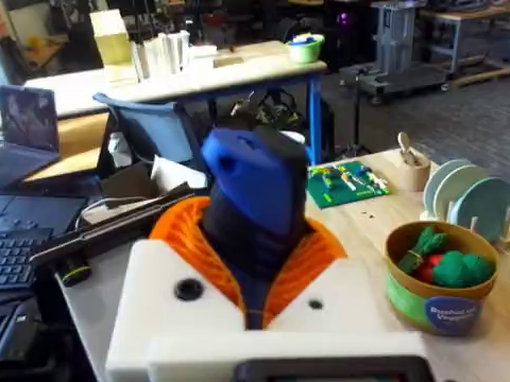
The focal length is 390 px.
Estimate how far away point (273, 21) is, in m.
5.154
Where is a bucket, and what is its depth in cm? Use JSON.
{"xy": [440, 309], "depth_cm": 47.3}
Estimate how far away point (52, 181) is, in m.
1.266
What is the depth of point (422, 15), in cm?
400.4
